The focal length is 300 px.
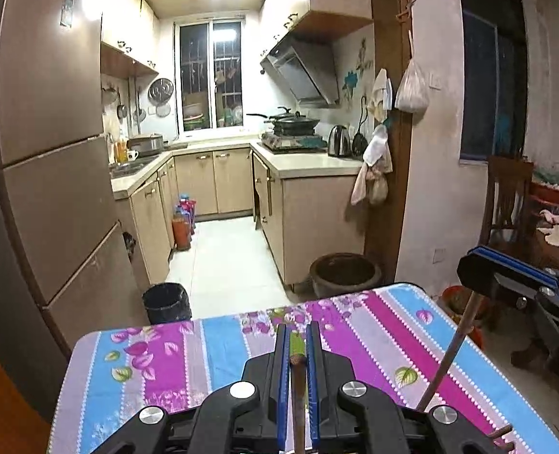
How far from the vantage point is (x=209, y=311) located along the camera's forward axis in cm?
172.1

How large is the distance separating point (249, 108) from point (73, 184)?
2811 millimetres

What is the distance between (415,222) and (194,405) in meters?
1.40

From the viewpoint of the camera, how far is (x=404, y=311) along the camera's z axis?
560mm

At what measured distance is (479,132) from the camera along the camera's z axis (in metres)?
1.43

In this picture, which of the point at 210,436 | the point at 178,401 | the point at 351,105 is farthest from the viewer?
the point at 351,105

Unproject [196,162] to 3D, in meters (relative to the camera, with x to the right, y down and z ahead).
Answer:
(-0.819, -0.640, 2.819)

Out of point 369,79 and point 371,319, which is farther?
point 369,79

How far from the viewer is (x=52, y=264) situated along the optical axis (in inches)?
23.47

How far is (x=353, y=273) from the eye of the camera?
1.66 metres

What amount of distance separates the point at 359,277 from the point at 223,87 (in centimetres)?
265.6

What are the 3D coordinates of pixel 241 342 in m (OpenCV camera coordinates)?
(-0.070, 0.207, 0.504)

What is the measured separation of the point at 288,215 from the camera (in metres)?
1.62

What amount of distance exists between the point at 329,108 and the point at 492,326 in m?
1.92

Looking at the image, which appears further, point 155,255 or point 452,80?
point 155,255

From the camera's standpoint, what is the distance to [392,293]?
621mm

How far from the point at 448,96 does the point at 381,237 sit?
34.26 inches

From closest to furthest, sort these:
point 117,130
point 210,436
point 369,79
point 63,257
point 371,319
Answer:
point 210,436
point 371,319
point 63,257
point 369,79
point 117,130

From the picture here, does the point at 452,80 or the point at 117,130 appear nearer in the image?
the point at 452,80

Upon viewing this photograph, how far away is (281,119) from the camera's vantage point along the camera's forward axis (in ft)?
6.91

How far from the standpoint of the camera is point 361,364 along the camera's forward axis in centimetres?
44.1

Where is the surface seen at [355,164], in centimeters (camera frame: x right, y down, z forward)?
(43.1, -36.1, 164.0)

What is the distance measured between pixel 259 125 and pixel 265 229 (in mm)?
1467
